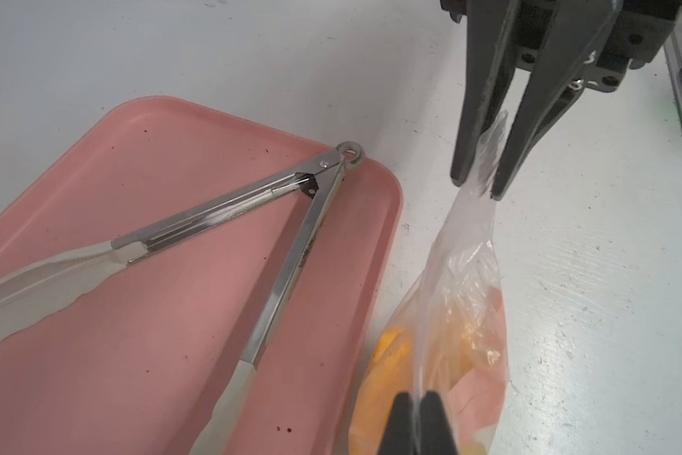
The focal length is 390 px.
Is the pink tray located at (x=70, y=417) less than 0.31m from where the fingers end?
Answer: yes
